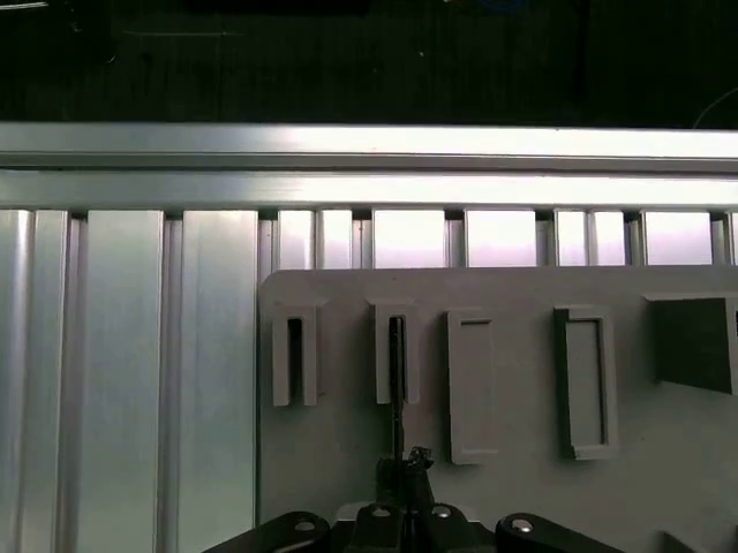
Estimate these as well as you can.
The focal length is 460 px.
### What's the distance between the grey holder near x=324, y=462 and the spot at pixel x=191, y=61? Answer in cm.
106.1 cm

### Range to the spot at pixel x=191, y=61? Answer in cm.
100.3 cm

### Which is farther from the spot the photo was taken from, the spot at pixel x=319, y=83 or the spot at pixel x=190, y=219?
The spot at pixel x=319, y=83

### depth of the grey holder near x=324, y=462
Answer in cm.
18.2 cm

